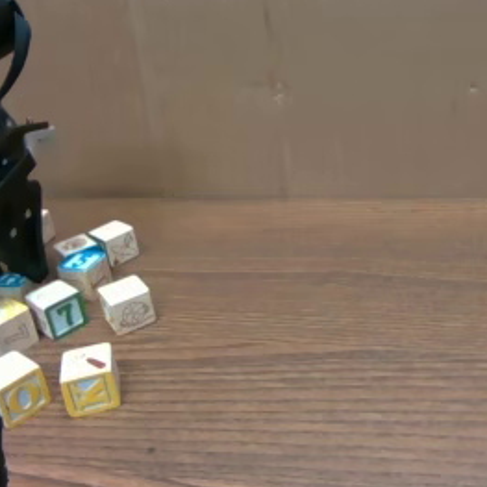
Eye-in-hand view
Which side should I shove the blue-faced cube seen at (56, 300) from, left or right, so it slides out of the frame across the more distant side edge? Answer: Left
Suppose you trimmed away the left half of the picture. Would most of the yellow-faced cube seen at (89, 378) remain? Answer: No
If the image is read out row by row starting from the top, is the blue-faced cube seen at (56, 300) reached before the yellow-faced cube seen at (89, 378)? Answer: Yes
